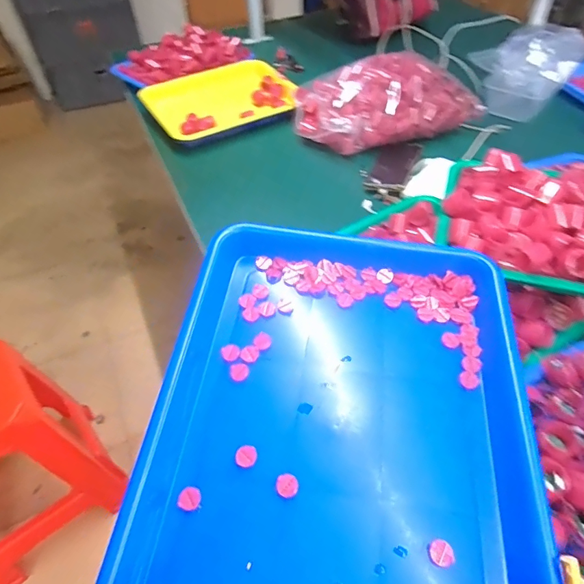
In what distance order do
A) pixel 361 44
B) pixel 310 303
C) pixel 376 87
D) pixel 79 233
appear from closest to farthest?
pixel 310 303, pixel 376 87, pixel 361 44, pixel 79 233

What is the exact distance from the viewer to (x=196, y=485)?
0.937 ft

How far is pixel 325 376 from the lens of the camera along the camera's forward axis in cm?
33.1

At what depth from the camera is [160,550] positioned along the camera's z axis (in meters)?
0.265

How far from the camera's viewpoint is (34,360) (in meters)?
1.505

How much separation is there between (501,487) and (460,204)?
39.9 cm

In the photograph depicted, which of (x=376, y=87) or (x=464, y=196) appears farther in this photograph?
(x=376, y=87)

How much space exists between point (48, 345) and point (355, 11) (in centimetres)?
148.2

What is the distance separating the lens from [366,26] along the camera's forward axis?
4.181 ft

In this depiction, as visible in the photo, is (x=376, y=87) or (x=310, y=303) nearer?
(x=310, y=303)

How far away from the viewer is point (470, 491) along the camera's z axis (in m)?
0.283

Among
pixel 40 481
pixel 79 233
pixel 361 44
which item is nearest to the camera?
pixel 40 481

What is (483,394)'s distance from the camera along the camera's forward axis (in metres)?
0.322

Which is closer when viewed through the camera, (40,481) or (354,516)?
(354,516)

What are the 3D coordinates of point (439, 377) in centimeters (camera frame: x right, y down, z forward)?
(11.3, 6.6, 33.2)

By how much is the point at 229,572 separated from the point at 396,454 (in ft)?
0.422

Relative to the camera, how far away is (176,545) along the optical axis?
10.52 inches

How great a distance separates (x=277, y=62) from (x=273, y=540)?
47.49 inches

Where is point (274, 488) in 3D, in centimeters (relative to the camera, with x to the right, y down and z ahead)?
(-1.1, 12.8, 28.2)

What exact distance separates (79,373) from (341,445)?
4.785 ft

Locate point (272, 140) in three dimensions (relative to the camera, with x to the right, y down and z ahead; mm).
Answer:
(-41, -326, 933)

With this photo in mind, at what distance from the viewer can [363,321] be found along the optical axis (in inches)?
14.24

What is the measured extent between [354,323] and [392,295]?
1.74 inches
